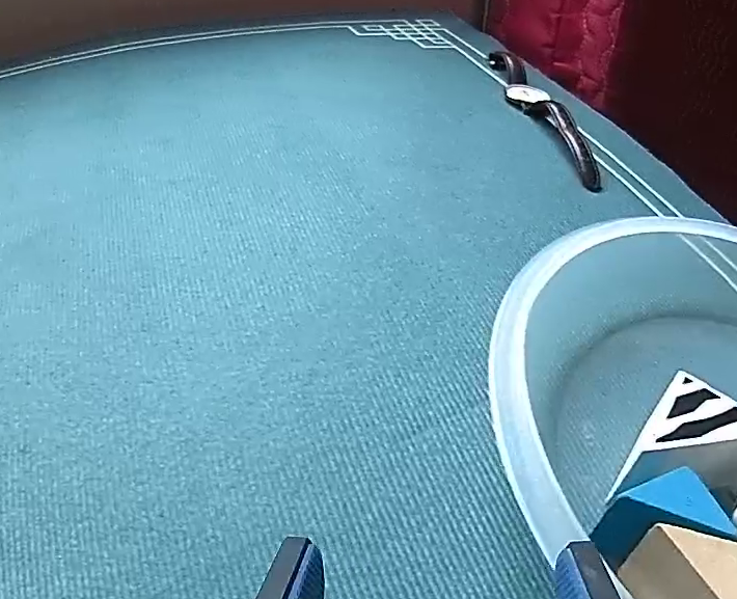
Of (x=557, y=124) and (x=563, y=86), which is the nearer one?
(x=557, y=124)

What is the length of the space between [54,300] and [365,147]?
179mm

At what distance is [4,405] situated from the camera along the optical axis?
0.192m

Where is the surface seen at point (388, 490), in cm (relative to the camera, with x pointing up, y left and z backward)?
(-5.6, -0.6, -18.2)

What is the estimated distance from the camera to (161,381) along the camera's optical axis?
20.6cm

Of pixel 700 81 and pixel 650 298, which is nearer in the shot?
pixel 650 298

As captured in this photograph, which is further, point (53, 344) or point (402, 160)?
point (402, 160)

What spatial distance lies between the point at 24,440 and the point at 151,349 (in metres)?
0.056

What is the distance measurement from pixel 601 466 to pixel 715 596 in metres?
0.069

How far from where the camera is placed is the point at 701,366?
0.233 m

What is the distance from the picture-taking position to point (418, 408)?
0.206m

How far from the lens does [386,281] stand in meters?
0.253

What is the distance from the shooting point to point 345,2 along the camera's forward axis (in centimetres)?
55.3

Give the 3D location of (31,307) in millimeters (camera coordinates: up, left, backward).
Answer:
(1, 133, -227)

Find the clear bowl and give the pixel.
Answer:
(517,350)

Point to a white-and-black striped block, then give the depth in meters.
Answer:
[704, 417], 0.171 meters

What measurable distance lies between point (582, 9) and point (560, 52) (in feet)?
0.142

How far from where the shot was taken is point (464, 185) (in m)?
0.316

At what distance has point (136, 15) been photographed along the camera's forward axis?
0.490 meters

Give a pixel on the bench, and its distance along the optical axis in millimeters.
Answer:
(143, 267), 249 millimeters
